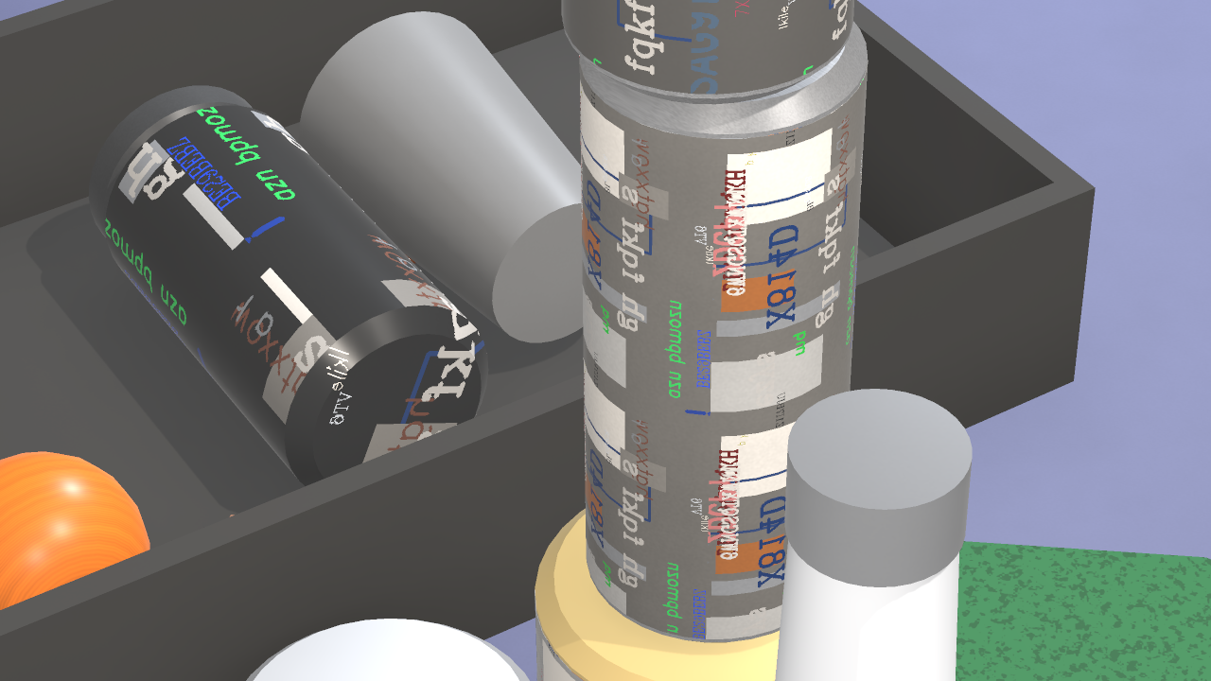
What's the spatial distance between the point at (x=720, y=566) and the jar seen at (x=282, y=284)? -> 12.9 in
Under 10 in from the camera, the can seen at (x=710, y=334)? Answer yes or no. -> no
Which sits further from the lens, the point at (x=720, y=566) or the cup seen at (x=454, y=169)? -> the cup seen at (x=454, y=169)
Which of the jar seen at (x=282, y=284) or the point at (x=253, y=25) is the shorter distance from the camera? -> the jar seen at (x=282, y=284)
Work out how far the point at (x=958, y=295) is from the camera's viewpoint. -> 37.5 in
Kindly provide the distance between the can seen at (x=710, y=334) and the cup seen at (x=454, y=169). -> 15.5 in
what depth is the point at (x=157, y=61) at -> 41.9 in
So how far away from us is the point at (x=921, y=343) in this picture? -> 37.6 in
